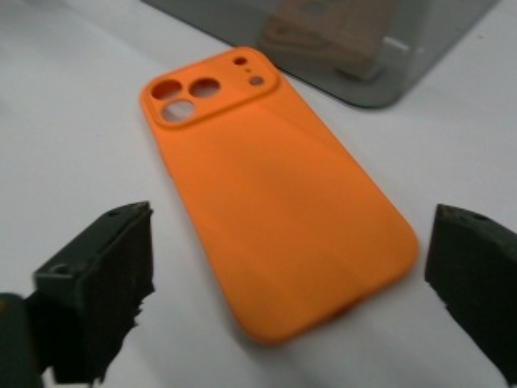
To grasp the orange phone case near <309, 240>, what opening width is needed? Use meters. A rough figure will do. 0.07 meters
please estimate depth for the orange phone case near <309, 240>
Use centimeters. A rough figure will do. 13 centimeters
